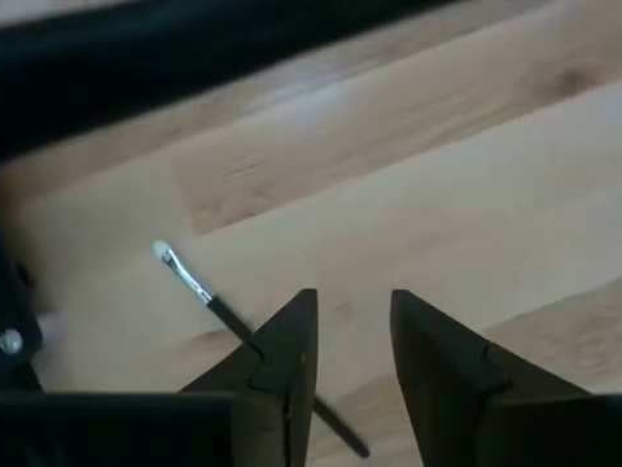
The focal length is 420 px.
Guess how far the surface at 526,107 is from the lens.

Approx. 19.3 cm.

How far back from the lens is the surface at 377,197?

Approx. 19.5 cm.

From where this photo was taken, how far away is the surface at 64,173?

Approx. 19.4 cm.

